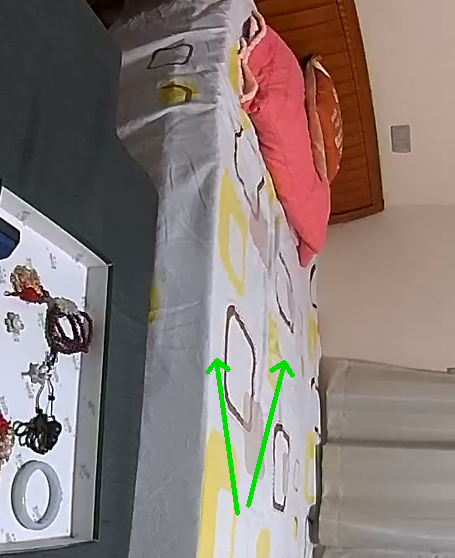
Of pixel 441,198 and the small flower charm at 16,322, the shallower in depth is the small flower charm at 16,322.
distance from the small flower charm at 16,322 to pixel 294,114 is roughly 130.6 centimeters
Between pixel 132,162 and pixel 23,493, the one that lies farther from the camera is pixel 132,162.
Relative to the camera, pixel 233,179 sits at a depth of 112.5 centimeters.
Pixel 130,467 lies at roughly 67.3 centimeters from the camera.
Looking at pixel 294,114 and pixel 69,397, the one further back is pixel 294,114.
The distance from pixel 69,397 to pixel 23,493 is 13.3 centimeters.
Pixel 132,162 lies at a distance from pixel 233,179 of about 32.7 centimeters.
